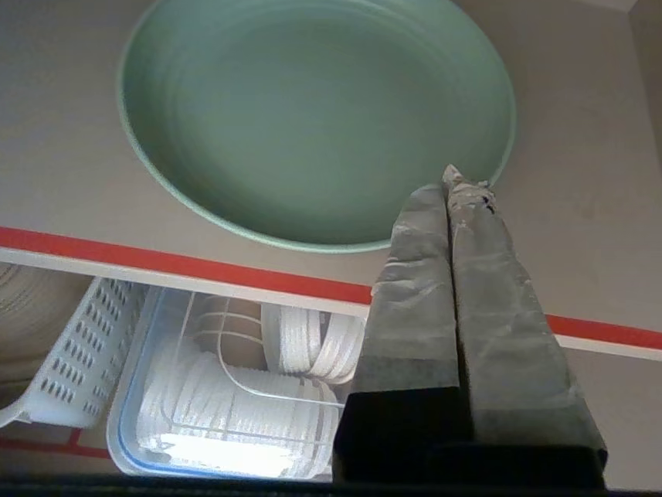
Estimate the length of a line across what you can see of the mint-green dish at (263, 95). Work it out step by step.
Actual size: about 20.0 cm
Endpoints: (118, 79), (515, 124)
Size in pixels = sqrt((515 - 118)^2 + (124 - 79)^2) = 400 px
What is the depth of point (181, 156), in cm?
24.0
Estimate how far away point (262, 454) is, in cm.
37.3
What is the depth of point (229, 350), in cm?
41.7
